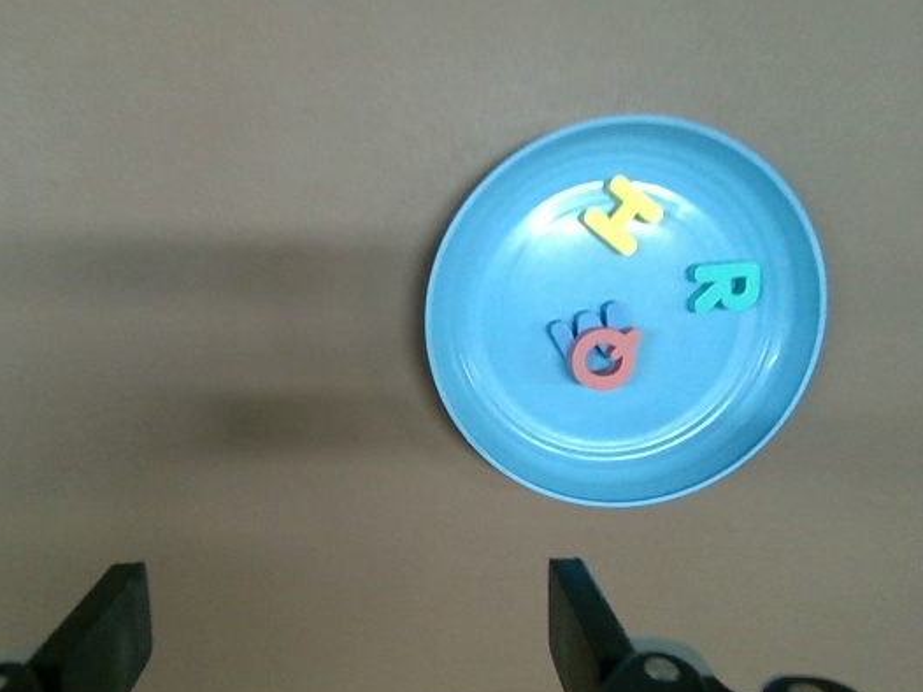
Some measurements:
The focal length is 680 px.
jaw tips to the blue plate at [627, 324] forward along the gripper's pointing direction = 197 mm
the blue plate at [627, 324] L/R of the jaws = right
